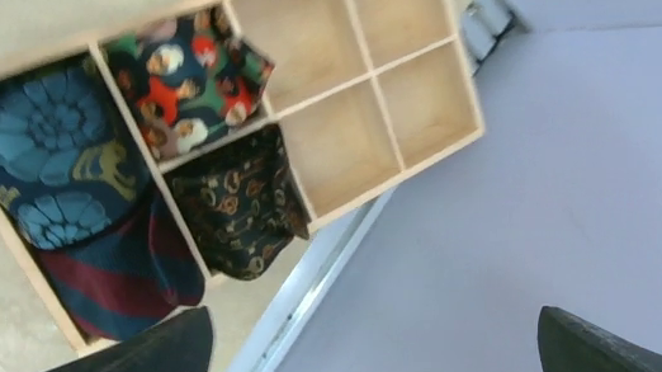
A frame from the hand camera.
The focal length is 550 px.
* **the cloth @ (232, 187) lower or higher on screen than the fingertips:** Higher
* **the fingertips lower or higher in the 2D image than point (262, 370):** Higher
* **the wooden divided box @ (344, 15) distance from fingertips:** 0.273 meters
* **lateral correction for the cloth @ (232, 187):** Left
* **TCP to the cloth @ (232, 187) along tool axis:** 0.145 meters
